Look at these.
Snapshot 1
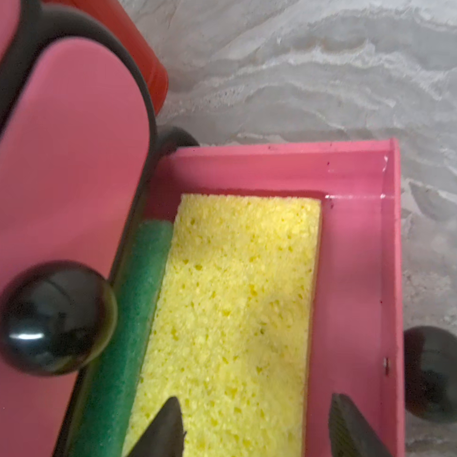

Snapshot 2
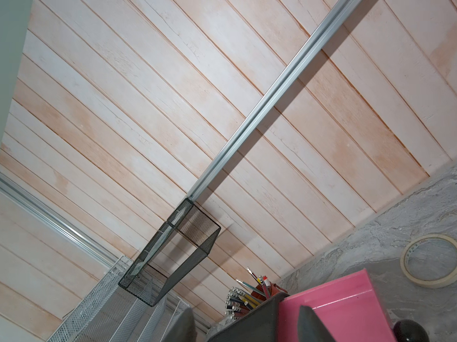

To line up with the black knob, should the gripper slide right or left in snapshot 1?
Left.
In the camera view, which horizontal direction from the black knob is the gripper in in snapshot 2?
Left.
